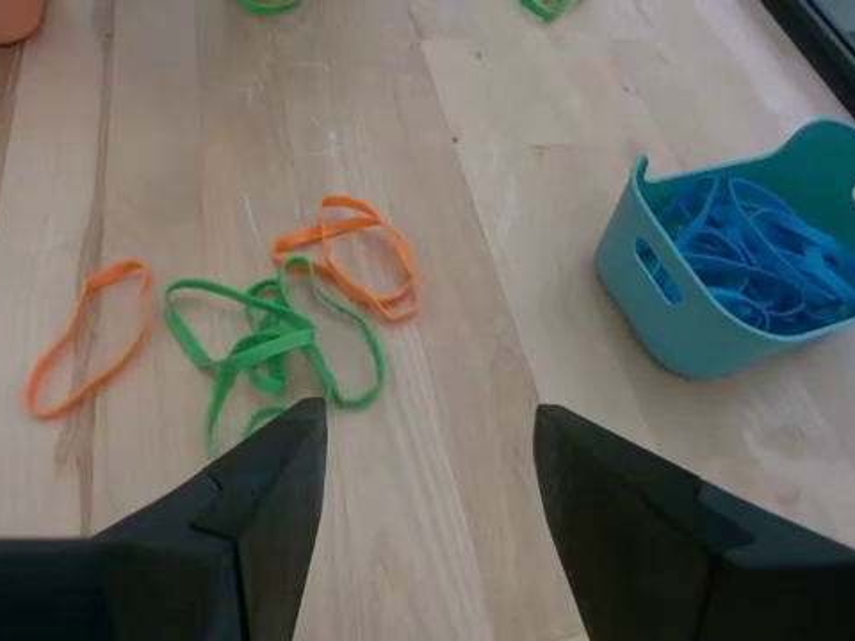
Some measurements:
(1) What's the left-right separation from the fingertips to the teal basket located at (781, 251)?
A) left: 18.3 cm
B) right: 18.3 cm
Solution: B)
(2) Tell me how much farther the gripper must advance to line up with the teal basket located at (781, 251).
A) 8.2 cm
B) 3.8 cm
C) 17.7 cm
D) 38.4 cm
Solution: C)
